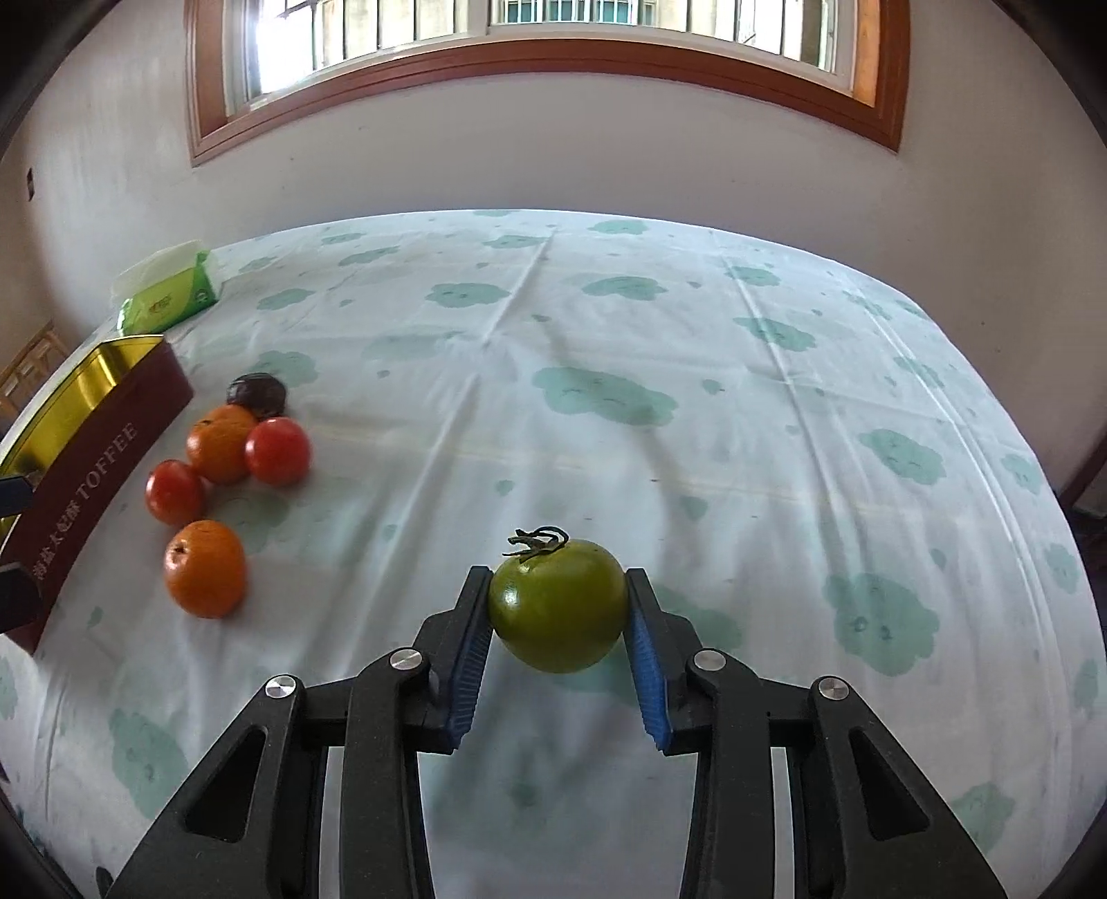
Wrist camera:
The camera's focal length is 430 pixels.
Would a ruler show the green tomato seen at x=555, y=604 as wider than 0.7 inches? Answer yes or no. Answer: yes
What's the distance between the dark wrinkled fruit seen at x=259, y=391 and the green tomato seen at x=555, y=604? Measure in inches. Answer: 7
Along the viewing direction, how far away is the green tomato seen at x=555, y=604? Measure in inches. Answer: 4
